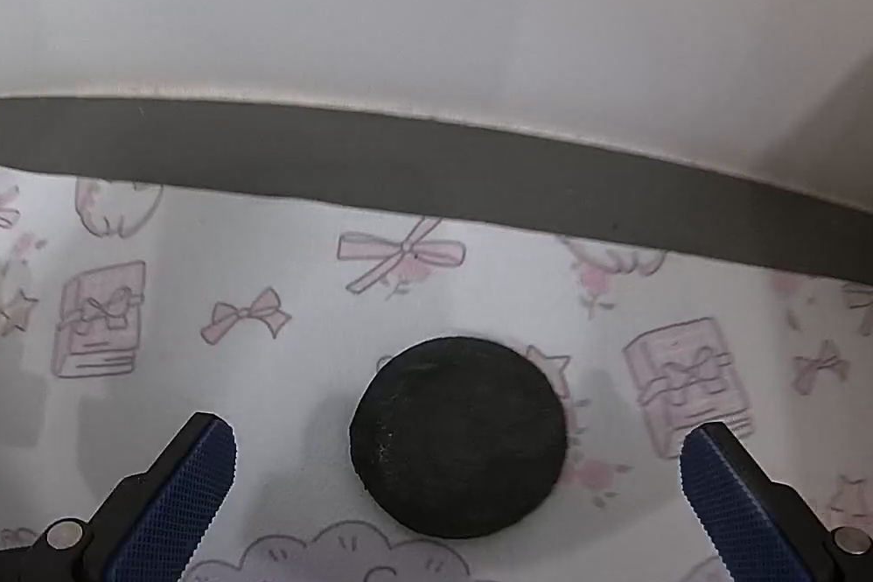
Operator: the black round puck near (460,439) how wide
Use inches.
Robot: 2.1 inches
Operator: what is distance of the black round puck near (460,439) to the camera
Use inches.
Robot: The camera is 4.9 inches from the black round puck near (460,439).
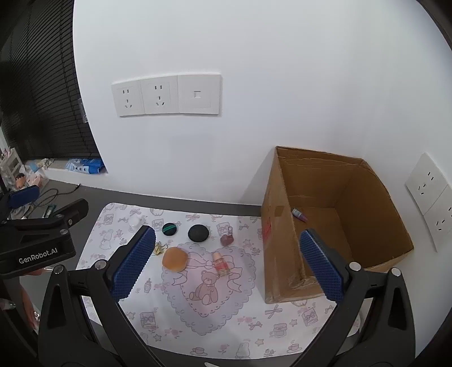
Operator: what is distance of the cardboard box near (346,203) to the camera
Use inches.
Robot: The camera is 17.1 inches from the cardboard box near (346,203).
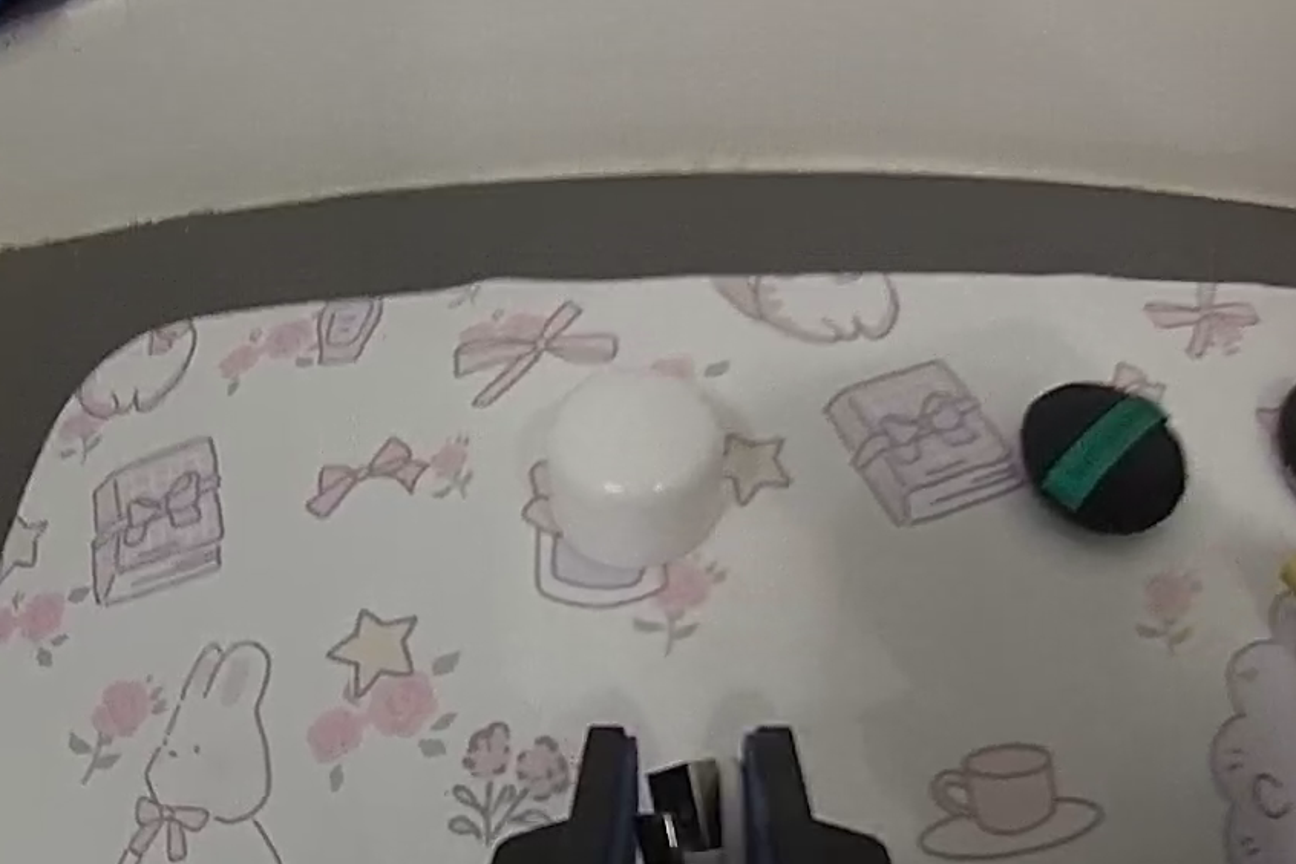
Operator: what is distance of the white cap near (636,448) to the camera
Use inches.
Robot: The camera is 7.0 inches from the white cap near (636,448).
